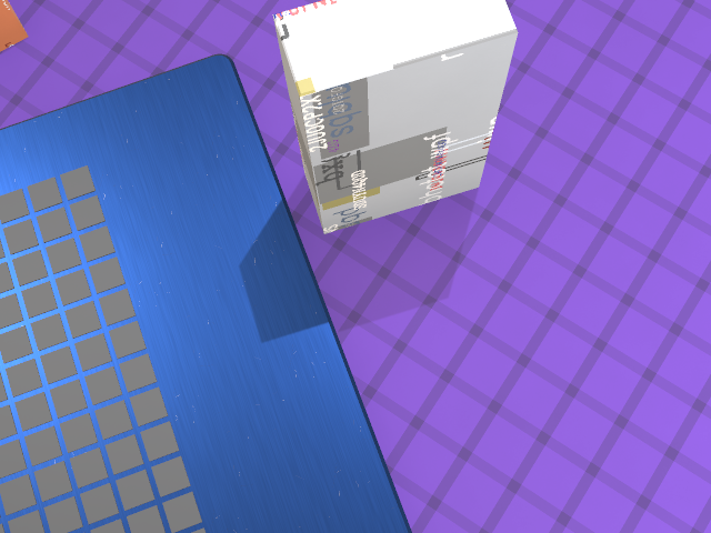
does the box seen at <393, 99> exceed 1100 mm in distance from the camera
Format: JSON
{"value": false}
Need the farther of the surface at <33, 190> and the surface at <491, 103> from the camera. Format: JSON
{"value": "surface at <33, 190>"}
Of the two, the surface at <202, 294> and the surface at <464, 2>, which one is farther back? Format: JSON
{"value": "surface at <202, 294>"}
Checking: how far is the surface at <472, 493> from my camera right now (millimetres)? Format: JSON
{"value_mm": 522}
Estimate the distance that separates the box seen at <393, 99> and the surface at <472, 493>. I need it in millimetres. Format: JSON
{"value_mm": 215}
depth of the surface at <543, 33>
I need it in millimetres. Format: JSON
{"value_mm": 595}
is the surface at <399, 478> closer than 900 mm to the camera
Format: JSON
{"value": true}
